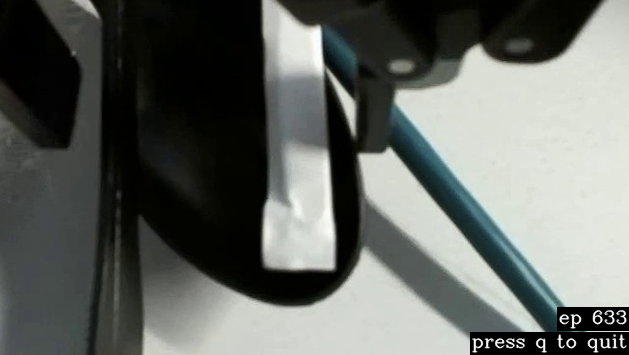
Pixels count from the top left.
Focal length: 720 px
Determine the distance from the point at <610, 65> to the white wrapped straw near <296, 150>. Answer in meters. Roughly 0.113 m
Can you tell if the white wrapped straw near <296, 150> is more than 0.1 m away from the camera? Yes
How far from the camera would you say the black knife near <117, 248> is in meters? Roughly 0.172 m
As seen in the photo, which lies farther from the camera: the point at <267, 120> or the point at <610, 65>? The point at <610, 65>
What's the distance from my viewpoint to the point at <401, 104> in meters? Roughly 0.212 m
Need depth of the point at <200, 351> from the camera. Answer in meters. Roughly 0.194 m
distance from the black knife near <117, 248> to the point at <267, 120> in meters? Roughly 0.048 m
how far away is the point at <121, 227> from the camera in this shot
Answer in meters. Roughly 0.174 m
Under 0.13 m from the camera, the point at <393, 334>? No
